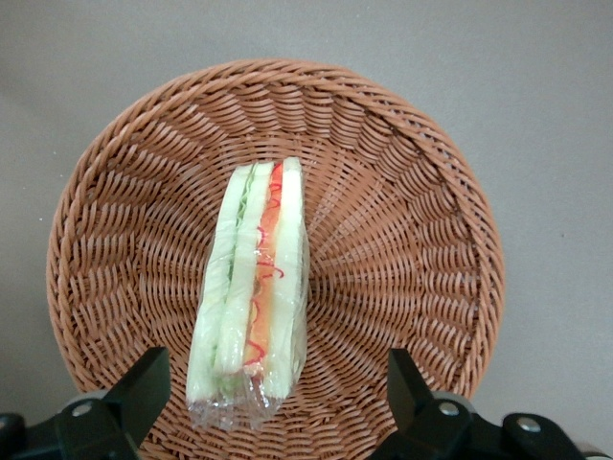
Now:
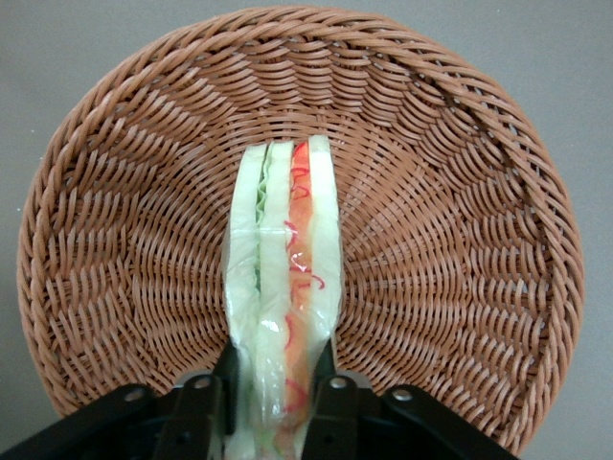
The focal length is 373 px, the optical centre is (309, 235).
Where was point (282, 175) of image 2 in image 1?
[260, 189]
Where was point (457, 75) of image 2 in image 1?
[401, 112]
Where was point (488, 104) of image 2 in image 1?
[426, 134]
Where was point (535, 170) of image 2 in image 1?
[464, 185]
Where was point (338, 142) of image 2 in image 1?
[311, 162]
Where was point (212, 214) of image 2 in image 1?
[207, 221]
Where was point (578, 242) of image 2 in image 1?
[498, 241]
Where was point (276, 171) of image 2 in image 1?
[256, 186]
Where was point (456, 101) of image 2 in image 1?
[400, 131]
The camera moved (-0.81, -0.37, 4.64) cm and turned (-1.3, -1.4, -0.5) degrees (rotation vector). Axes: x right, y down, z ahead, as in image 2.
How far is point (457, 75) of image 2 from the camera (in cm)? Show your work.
Match in image 1: (401, 112)
Lens distortion: small
Corrected for the turn = (401, 112) rotated by (1.3, 1.4, 0.5) degrees = (413, 103)
Parallax in x = 413 - 457 = -44 px
Pixels from centre = 413 - 309 = 104 px
Depth = (focal length * move right - pixels from centre * move ahead) / parallax = (373 * (-0.81) - 104 * 4.64) / (-44) = (-302.13 - 482.56) / (-44) = -784.69 / (-44) = 17.8 cm
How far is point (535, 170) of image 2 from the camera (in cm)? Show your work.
Match in image 1: (464, 185)
Lens distortion: small
Corrected for the turn = (464, 185) rotated by (1.3, 1.4, 0.5) degrees = (476, 177)
Parallax in x = 476 - 535 = -59 px
Pixels from centre = 476 - 309 = 167 px
Depth = (focal length * move right - pixels from centre * move ahead) / parallax = (373 * (-0.81) - 167 * 4.64) / (-59) = (-302.13 - 774.88) / (-59) = -1077.01 / (-59) = 18.3 cm
